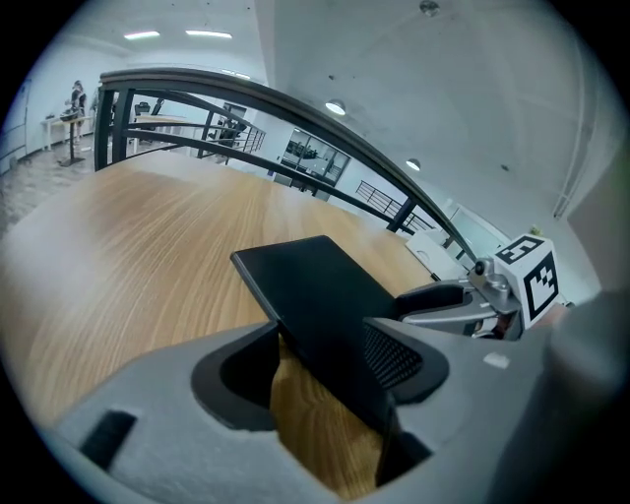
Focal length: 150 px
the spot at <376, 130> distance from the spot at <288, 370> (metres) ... 7.066
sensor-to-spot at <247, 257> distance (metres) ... 0.126
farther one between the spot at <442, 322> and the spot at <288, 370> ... spot at <442, 322>
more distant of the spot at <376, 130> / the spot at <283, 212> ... spot at <376, 130>
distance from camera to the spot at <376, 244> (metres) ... 0.394
